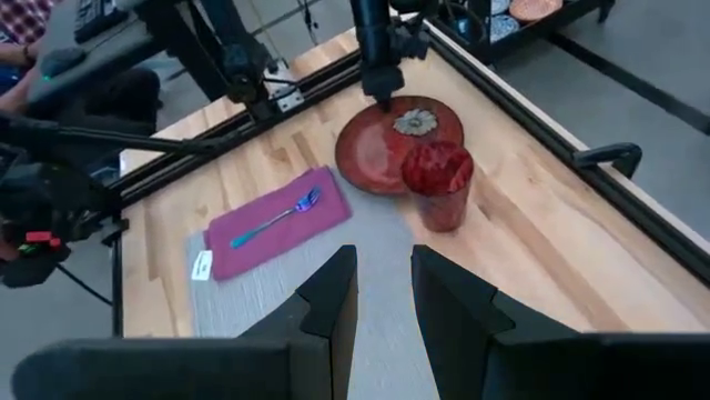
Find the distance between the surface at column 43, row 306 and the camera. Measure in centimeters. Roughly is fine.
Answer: roughly 166 cm
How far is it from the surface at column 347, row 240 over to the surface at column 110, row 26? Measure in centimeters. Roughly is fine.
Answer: roughly 99 cm
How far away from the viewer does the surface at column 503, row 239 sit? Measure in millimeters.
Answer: roughly 488 mm
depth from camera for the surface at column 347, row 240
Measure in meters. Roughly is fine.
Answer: roughly 0.55 m
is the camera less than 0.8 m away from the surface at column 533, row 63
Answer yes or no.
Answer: no
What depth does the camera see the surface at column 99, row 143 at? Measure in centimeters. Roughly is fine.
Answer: roughly 63 cm
